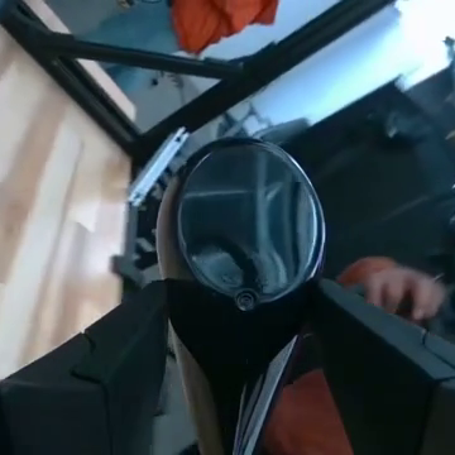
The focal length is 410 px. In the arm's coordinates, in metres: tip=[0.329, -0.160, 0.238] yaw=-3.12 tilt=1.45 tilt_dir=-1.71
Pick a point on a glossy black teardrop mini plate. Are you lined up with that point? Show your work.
Glossy black teardrop mini plate: at (247, 228)
Where the gripper would land if it went straight down: (242, 302)
Error right in the picture ≈ -0.015 m
Error up in the picture ≈ 0.008 m
Picture right, in the arm's axes = (cos(yaw), sin(yaw)) = (cos(-3.12), sin(-3.12)) = (-1.000, -0.022)
Picture up, in the arm's axes = (-sin(yaw), cos(yaw)) = (0.022, -1.000)
Move = error right * picture right + error up * picture up = -0.015 * (-1.000, -0.022) + 0.008 * (0.022, -1.000) = (0.015, -0.008) m
Target = tip + move = (0.329, -0.160) + (0.015, -0.008) = (0.344, -0.168) m
Length of the move = sqrt(0.015^2 + (-0.008)^2) = 0.017 m
Lined up (within 0.02 m)? 0.017 < 0.02, so yes
